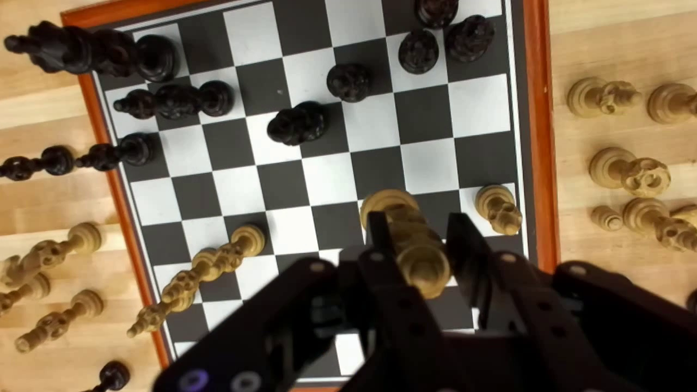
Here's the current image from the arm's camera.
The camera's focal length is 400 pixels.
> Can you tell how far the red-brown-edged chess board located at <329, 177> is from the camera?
0.321 m
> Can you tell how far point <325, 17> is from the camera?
0.292 m
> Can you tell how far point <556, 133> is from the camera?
0.301 m
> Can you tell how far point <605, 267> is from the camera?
0.318 m
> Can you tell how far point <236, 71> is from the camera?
0.313 m
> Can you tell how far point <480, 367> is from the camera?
0.085 m
